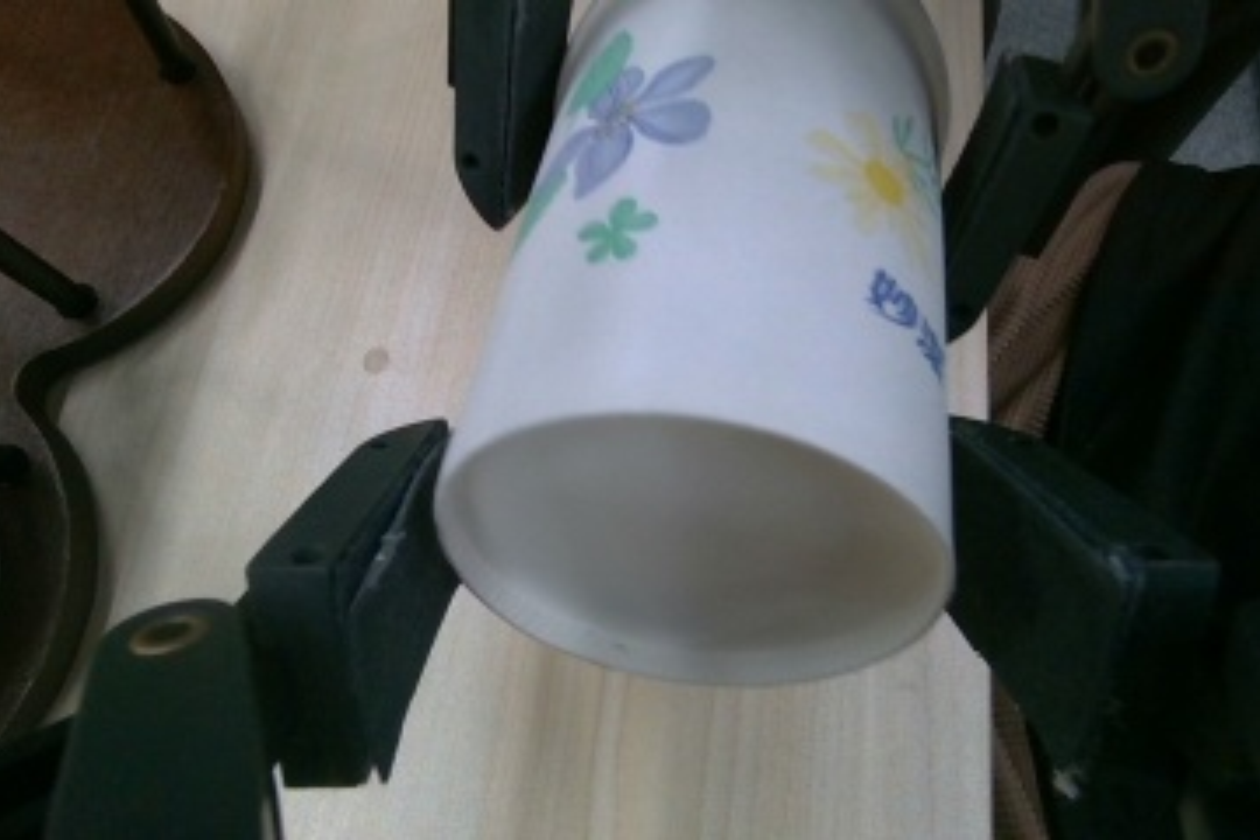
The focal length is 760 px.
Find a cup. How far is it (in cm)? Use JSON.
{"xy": [694, 491], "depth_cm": 7.1}
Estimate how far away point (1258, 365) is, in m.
0.238
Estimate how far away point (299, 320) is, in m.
0.179
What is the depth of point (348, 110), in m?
0.198
